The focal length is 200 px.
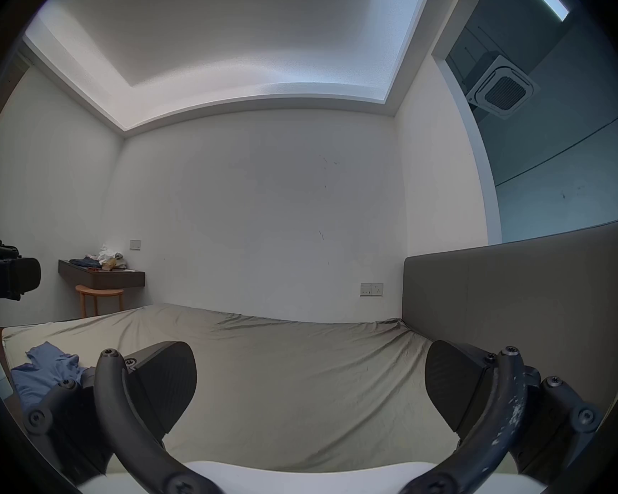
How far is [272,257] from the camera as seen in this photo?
4.913 ft

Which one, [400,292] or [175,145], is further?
[175,145]

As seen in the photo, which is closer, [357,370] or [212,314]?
[357,370]

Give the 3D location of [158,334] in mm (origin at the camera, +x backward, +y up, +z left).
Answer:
(-819, -464, 795)

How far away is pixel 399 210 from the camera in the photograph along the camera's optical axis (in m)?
1.506

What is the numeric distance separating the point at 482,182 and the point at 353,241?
971mm

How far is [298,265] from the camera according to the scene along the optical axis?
1.487 m

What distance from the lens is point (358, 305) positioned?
1.439m

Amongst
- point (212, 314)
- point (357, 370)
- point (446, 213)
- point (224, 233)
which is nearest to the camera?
point (357, 370)

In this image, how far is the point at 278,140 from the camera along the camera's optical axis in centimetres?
160.6

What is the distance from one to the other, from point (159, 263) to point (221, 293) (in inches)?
27.31

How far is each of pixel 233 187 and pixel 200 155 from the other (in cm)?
54.5

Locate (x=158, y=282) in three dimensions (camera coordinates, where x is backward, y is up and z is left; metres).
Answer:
(-1.488, -0.321, 1.350)

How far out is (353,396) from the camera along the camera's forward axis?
0.528 metres

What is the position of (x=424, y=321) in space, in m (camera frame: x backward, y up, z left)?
(-1.030, -0.447, -0.687)

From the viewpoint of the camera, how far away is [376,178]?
5.057ft

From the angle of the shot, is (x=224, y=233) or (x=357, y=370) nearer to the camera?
(x=357, y=370)

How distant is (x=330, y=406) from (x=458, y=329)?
664 millimetres

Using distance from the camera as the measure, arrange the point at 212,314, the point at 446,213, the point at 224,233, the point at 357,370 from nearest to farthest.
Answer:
the point at 357,370 → the point at 446,213 → the point at 212,314 → the point at 224,233

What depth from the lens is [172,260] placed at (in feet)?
4.949

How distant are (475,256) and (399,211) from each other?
914mm

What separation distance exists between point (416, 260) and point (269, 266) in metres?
1.037

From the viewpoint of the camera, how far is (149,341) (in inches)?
27.83
